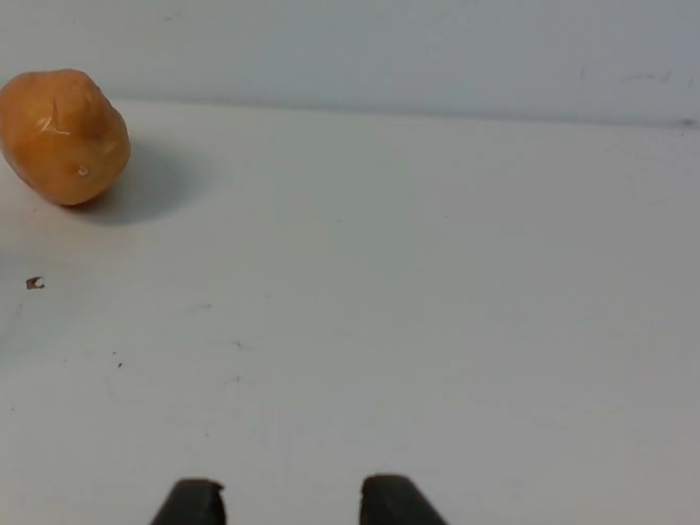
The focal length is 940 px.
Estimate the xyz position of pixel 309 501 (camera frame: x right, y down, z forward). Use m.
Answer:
(-0.014, 0.082, 0.320)

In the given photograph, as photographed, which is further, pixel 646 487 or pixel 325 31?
pixel 325 31

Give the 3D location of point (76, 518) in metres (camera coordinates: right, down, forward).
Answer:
(-0.091, 0.086, 0.306)

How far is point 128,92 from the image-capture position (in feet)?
1.959

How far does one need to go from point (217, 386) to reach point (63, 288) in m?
0.098

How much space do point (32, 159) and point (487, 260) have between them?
22.2 cm

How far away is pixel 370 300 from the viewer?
16.63 inches

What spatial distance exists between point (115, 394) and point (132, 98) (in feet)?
0.953

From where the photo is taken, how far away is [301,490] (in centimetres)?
32.4

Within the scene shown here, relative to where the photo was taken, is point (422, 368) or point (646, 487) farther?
point (422, 368)

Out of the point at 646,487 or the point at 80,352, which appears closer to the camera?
the point at 646,487

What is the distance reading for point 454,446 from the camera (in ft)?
1.141

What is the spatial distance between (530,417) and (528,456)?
0.071 ft

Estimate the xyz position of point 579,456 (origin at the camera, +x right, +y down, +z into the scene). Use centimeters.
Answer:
(8.3, 7.1, 34.8)

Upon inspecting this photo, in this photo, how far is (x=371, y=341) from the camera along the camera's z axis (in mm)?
397

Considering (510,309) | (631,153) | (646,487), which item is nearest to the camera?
(646,487)

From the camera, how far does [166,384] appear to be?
1.198ft

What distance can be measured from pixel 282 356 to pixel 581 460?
0.399 ft

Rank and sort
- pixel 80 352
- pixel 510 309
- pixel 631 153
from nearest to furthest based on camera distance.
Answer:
pixel 80 352, pixel 510 309, pixel 631 153

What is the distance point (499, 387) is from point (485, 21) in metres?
0.267

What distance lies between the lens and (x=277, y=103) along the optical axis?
597 millimetres

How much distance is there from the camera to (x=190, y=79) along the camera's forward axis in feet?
1.940

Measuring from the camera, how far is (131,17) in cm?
57.0
